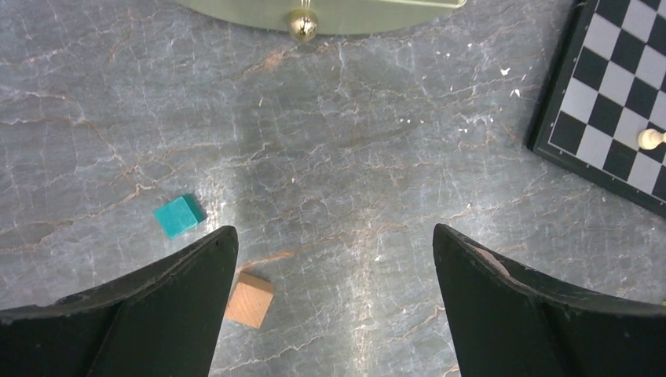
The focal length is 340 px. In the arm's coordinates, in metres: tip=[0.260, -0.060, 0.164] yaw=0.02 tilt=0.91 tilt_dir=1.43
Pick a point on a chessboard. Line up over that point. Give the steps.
Chessboard: pixel (604, 96)
Where the gripper would land: (300, 213)
Offset right in the picture ≈ 0.307 m
Offset up in the picture ≈ 0.116 m
Picture right, in the arm's axes = (cos(yaw), sin(yaw)) = (cos(0.02), sin(0.02)) = (1.000, 0.020)
Picture up, in the arm's axes = (-sin(yaw), cos(yaw)) = (-0.020, 1.000)
Move = offset right × picture right + offset up × picture up = 0.307 × (1.000, 0.020) + 0.116 × (-0.020, 1.000) = (0.305, 0.122) m
Goal = tip + move = (0.260, -0.060) + (0.305, 0.122) = (0.565, 0.062) m
Distance to move = √(0.305² + 0.122²) = 0.328 m
Already lined up (within 0.02 m)? 0.328 ≥ 0.02, so no
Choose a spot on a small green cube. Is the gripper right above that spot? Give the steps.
Small green cube: pixel (179, 215)
Where the gripper would land: (300, 213)
Offset right in the picture ≈ -0.094 m
Offset up in the picture ≈ 0.001 m
Picture right, in the arm's axes = (cos(yaw), sin(yaw)) = (cos(0.02), sin(0.02)) = (1.000, 0.020)
Picture up, in the arm's axes = (-sin(yaw), cos(yaw)) = (-0.020, 1.000)
Move = offset right × picture right + offset up × picture up = -0.094 × (1.000, 0.020) + 0.001 × (-0.020, 1.000) = (-0.094, -0.001) m
Goal = tip + move = (0.260, -0.060) + (-0.094, -0.001) = (0.166, -0.061) m
Distance to move = √((-0.094)² + (-0.001)²) = 0.094 m
Lined up (within 0.02 m)? 0.094 ≥ 0.02, so no
